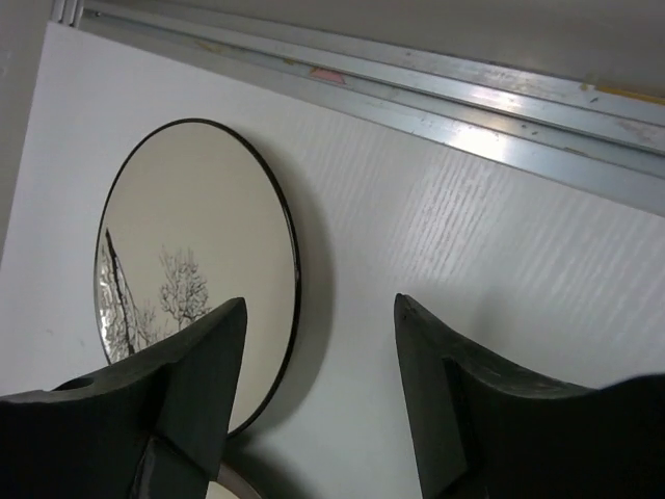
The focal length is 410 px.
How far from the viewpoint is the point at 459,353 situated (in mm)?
91

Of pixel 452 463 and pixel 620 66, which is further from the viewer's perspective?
pixel 620 66

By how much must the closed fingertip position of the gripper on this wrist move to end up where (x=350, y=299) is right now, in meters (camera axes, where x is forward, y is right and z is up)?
(0.072, 0.014, -0.006)

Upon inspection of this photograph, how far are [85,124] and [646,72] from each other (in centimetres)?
43.2

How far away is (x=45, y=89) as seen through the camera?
1.461ft

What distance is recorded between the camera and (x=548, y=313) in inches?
6.66

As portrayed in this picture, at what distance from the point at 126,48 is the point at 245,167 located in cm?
20.4

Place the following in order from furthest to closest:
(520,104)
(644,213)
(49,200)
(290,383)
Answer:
(49,200) > (290,383) > (520,104) > (644,213)

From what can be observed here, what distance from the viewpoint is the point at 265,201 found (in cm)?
24.6

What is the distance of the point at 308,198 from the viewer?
23.8cm

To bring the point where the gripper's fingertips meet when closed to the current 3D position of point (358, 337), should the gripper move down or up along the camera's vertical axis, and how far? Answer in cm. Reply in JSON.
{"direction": "down", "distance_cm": 2.6}

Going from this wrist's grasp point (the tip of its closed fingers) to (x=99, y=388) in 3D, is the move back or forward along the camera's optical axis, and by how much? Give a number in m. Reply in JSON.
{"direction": "back", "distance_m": 0.077}

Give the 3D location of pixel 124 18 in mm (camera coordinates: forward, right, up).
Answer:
(364, -189, 210)

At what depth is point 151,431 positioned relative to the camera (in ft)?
0.240

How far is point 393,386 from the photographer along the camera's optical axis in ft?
0.677

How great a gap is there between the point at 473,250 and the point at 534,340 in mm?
46

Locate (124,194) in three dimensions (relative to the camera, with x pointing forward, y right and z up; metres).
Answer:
(0.320, -0.165, 0.045)

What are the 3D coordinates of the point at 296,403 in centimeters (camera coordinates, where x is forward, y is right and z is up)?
(23.9, -2.2, -8.8)

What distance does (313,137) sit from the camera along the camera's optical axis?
0.238m

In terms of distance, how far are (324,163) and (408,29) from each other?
0.269 ft

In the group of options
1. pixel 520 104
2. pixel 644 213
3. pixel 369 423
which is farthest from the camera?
pixel 369 423

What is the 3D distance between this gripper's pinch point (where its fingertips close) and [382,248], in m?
0.073

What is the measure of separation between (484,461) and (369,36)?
22.2 cm

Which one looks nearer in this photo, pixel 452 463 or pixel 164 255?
pixel 452 463

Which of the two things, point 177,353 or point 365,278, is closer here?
point 177,353

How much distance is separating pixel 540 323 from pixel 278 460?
170 mm

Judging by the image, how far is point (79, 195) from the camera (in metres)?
0.393
